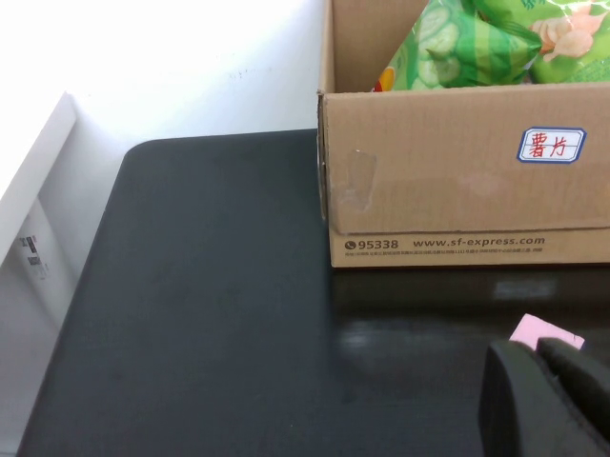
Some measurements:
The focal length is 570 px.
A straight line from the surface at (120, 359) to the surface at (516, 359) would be 35.3 centimetres long.
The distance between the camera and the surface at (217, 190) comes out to 55.5 centimetres.
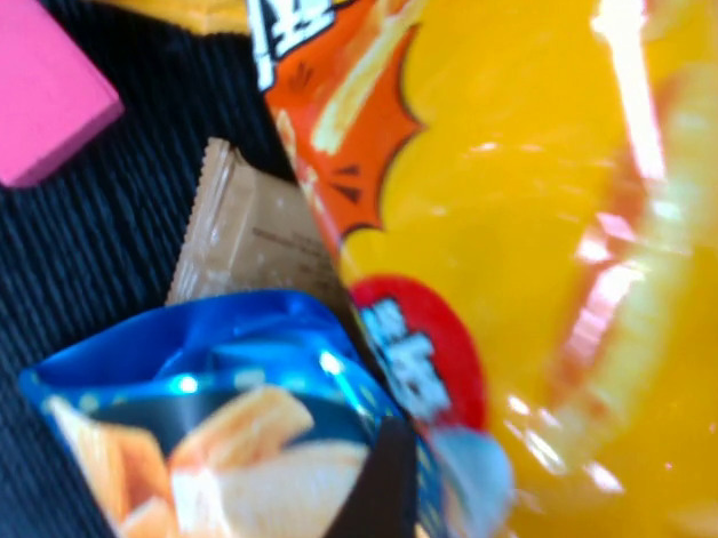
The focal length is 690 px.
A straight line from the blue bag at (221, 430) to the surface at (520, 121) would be 8.4 centimetres long.
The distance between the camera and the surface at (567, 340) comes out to 11.3 centimetres.
